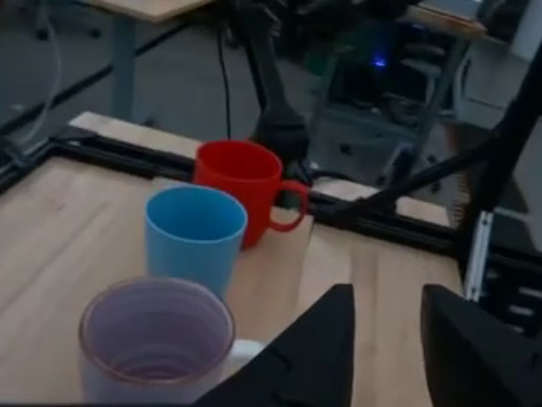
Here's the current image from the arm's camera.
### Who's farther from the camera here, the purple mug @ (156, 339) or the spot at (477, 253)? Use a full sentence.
Depth comparison of the purple mug @ (156, 339) and the spot at (477, 253): the farther is the spot at (477, 253).

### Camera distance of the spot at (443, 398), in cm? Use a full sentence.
Looking through the camera, the spot at (443, 398) is about 8.6 cm away.

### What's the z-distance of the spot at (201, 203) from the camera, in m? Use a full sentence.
Relative to the camera, the spot at (201, 203) sits at a depth of 0.444 m.

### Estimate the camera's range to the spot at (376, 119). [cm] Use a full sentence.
The spot at (376, 119) sits 302.7 cm from the camera.

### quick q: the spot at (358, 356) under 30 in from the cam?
Yes.

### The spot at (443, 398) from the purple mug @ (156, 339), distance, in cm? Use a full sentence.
The direct distance between the spot at (443, 398) and the purple mug @ (156, 339) works out to 27.4 cm.

